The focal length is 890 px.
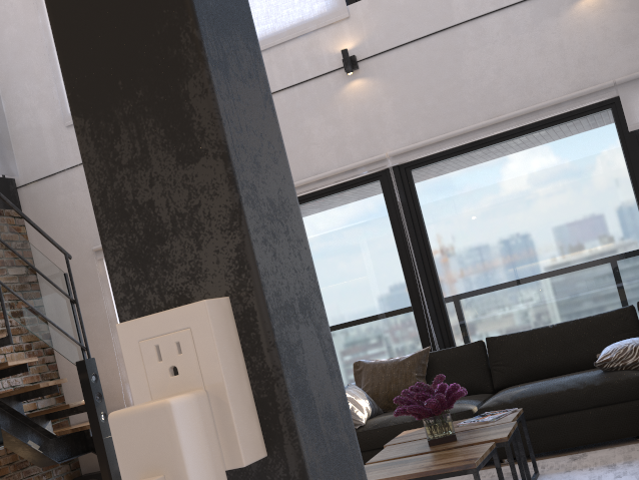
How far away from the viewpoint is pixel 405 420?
17.4 ft

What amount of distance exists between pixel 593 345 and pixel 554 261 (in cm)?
87

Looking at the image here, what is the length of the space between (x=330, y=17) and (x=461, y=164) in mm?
1492

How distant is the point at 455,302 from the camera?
649cm

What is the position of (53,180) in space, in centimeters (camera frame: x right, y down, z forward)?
(-229, -51, 763)

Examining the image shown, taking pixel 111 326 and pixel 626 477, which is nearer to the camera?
pixel 626 477

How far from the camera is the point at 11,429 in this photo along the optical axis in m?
6.21

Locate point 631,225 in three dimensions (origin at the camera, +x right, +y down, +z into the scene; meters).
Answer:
(2.11, -0.09, 6.09)

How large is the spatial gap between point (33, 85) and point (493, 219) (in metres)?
4.12

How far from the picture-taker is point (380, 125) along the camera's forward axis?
21.7 feet

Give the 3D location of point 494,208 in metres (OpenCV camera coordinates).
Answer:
(1.25, -0.22, 6.41)

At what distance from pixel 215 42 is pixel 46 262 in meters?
6.06

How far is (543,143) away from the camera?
6298 mm

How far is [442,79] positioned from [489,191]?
87cm

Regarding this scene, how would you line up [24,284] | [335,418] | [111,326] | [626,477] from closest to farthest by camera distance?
[335,418]
[626,477]
[24,284]
[111,326]

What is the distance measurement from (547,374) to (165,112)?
5401 mm

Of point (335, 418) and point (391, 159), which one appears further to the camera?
point (391, 159)

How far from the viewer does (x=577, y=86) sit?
6146 millimetres

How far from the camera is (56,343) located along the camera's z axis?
6.15 meters

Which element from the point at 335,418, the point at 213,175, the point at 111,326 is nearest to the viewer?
the point at 213,175

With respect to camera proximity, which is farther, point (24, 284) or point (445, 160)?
point (445, 160)

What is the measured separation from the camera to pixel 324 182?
6752mm

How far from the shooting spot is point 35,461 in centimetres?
642
